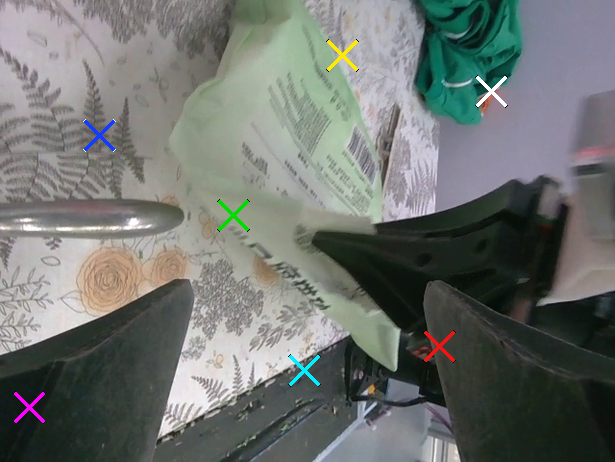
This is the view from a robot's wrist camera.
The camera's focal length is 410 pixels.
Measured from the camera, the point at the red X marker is 5 in away.
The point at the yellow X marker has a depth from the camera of 17 in.
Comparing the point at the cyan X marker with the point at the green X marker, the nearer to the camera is the point at the green X marker.
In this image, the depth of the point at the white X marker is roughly 29 in.
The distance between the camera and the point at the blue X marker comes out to 9 in.
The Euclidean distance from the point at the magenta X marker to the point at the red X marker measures 4 in.
